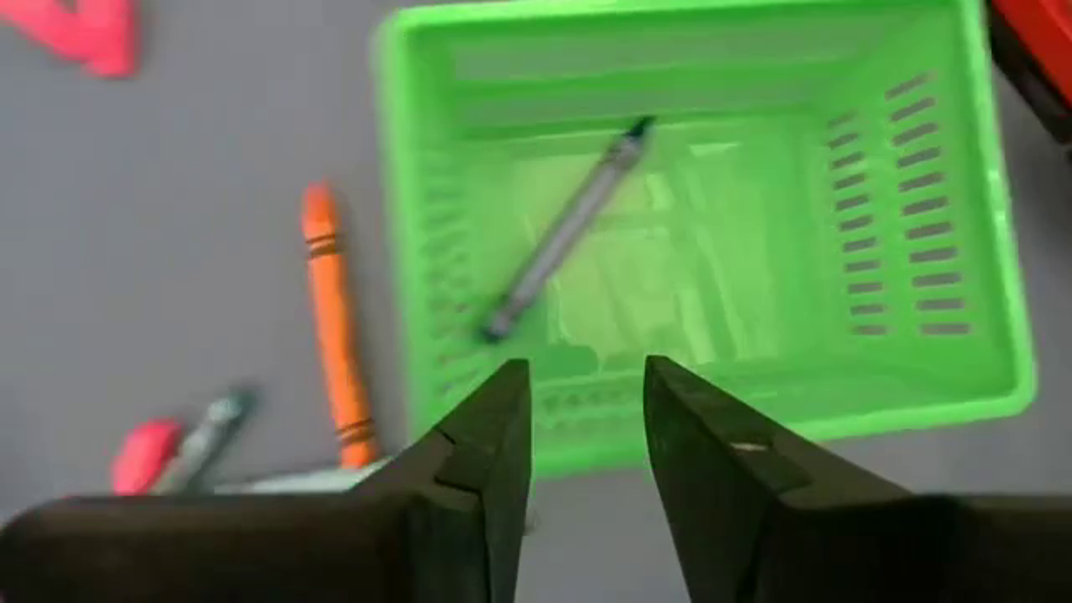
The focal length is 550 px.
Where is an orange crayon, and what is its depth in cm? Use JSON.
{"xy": [337, 324], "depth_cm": 17.4}
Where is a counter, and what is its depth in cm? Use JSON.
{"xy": [203, 218], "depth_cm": 17.9}
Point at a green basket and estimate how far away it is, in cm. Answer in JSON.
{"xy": [721, 268], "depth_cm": 18.7}
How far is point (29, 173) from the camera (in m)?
0.176
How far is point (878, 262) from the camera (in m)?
0.183
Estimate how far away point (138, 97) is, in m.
0.180
